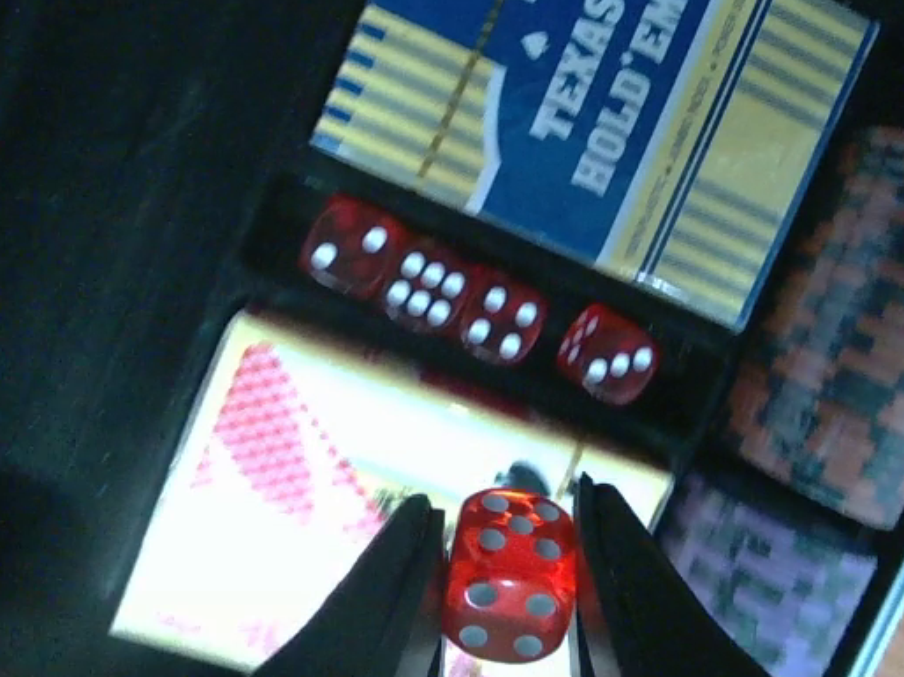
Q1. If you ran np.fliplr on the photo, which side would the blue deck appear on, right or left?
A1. left

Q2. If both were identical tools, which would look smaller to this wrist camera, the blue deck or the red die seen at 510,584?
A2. the blue deck

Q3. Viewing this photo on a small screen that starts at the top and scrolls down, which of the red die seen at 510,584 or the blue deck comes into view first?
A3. the blue deck

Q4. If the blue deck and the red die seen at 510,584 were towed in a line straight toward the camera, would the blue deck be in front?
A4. no

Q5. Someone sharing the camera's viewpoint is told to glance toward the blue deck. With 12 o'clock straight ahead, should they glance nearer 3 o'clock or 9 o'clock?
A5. 3 o'clock

